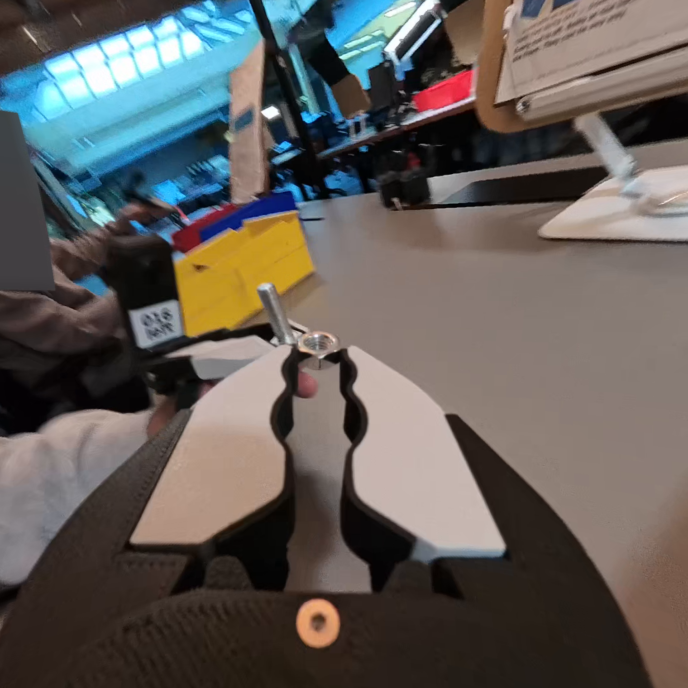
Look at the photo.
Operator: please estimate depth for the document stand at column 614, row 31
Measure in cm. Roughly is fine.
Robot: 32 cm
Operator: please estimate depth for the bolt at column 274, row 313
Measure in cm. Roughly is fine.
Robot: 19 cm
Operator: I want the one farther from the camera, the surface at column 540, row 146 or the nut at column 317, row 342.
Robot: the surface at column 540, row 146
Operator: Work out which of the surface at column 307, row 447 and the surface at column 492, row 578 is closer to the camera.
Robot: the surface at column 492, row 578
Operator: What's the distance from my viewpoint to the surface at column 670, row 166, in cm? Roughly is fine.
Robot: 48 cm
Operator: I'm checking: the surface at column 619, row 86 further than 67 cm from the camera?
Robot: no
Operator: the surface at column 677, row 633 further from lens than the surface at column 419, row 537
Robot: yes
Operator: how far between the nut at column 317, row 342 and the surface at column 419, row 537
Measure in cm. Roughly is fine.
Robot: 9 cm
